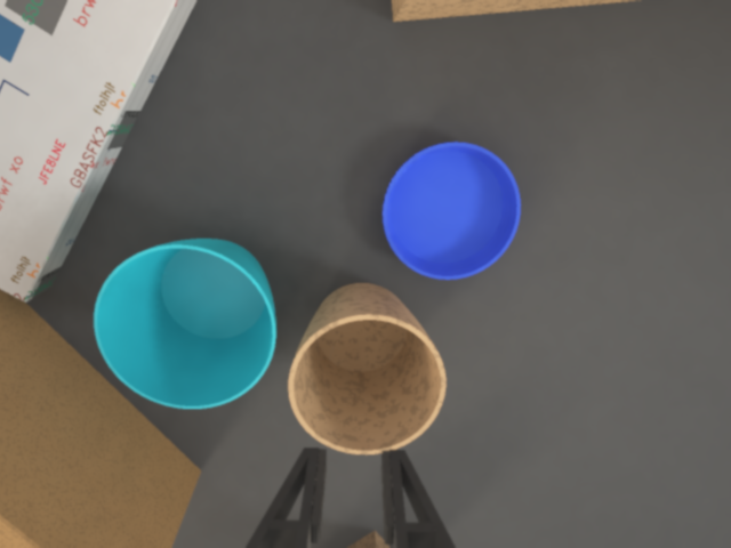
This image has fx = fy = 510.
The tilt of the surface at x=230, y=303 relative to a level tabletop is 0 degrees.
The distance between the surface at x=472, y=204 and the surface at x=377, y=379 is 97 millimeters.
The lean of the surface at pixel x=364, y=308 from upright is 4 degrees.
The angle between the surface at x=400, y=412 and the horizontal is 84 degrees.
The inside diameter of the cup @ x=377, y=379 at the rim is 59 millimeters.
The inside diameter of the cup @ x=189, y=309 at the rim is 67 millimeters.
